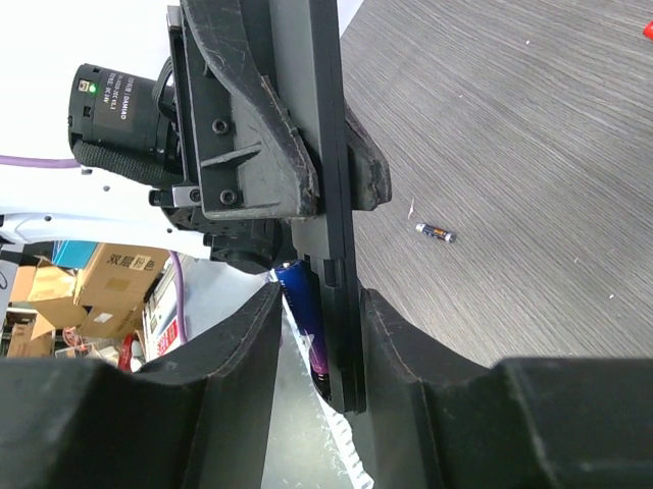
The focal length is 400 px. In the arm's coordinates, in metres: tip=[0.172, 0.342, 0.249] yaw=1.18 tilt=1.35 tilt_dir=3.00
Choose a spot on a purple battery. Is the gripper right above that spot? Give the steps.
Purple battery: pixel (303, 306)
Where the gripper would land: (320, 292)
Gap right in the image ≈ 0.002 m
Gap up in the image ≈ -0.007 m
Image right, in the arm's axes = (cos(yaw), sin(yaw)) = (cos(1.18), sin(1.18)) = (0.381, 0.925)
Image up, in the arm's axes = (-sin(yaw), cos(yaw)) = (-0.925, 0.381)
Move = gap right × image right + gap up × image up = 0.002 × (0.381, 0.925) + (-0.007) × (-0.925, 0.381) = (0.007, -0.001) m
Goal = tip + move = (0.172, 0.342) + (0.007, -0.001) = (0.179, 0.341) m
Distance to move = √(0.007² + (-0.001)²) = 0.007 m
Lined up (within 0.02 m)? 0.007 < 0.02, so yes
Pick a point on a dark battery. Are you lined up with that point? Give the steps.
Dark battery: pixel (435, 233)
Where the gripper would land: (320, 292)
Gap right in the image ≈ -0.084 m, ignoring height (the point only appears right of the landing spot because of the viewpoint)
Gap up in the image ≈ 0.110 m
Image right, in the arm's axes = (cos(yaw), sin(yaw)) = (cos(1.18), sin(1.18)) = (0.381, 0.925)
Image up, in the arm's axes = (-sin(yaw), cos(yaw)) = (-0.925, 0.381)
Move = gap right × image right + gap up × image up = -0.084 × (0.381, 0.925) + 0.110 × (-0.925, 0.381) = (-0.134, -0.036) m
Goal = tip + move = (0.172, 0.342) + (-0.134, -0.036) = (0.038, 0.306) m
Distance to move = √((-0.134)² + (-0.036)²) = 0.139 m
Lined up (within 0.02 m)? 0.139 ≥ 0.02, so no
